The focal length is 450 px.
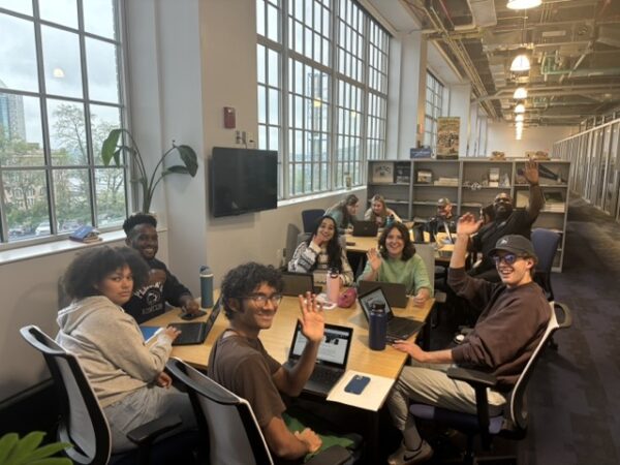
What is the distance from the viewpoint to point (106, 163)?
3.11 metres

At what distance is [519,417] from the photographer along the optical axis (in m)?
1.88

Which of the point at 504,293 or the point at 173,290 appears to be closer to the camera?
the point at 504,293

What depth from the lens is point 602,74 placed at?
8781mm

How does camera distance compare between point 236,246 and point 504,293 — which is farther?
point 236,246

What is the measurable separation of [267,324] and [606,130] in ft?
46.5

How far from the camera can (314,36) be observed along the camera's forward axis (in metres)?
6.16

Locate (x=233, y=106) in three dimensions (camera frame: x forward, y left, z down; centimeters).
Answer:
(388, 67, -109)

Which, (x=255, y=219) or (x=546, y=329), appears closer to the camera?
(x=546, y=329)

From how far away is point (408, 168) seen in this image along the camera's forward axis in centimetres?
762

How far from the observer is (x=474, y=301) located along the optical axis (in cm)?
259

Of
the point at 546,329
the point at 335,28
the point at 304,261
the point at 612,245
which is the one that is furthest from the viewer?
the point at 612,245

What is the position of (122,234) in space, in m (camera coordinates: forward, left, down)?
(3.35, 1.41, 0.01)

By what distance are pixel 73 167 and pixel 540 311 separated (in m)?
3.04

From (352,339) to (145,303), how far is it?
132 centimetres

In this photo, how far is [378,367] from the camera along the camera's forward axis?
1884 mm

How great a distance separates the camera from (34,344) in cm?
150

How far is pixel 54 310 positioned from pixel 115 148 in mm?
1184

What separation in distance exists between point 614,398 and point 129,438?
312 centimetres

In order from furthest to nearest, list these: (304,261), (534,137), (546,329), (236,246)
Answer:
(534,137) > (236,246) > (304,261) > (546,329)

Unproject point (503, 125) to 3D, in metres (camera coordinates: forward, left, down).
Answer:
(22.02, -9.56, -5.28)

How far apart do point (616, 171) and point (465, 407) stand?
1137cm

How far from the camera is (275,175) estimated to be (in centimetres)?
452
